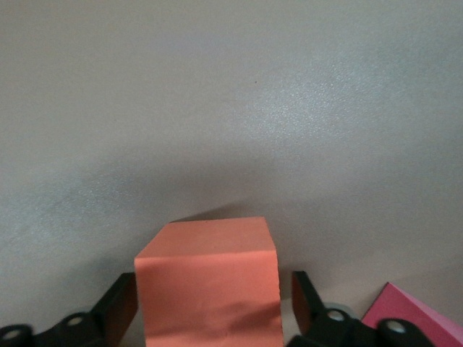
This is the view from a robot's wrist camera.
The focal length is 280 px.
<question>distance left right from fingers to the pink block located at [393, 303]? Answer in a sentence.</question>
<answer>To be in line with the pink block located at [393, 303], the fingertips should slide 10.8 centimeters to the right.</answer>
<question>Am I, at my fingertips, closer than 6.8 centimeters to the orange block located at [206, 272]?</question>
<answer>yes</answer>
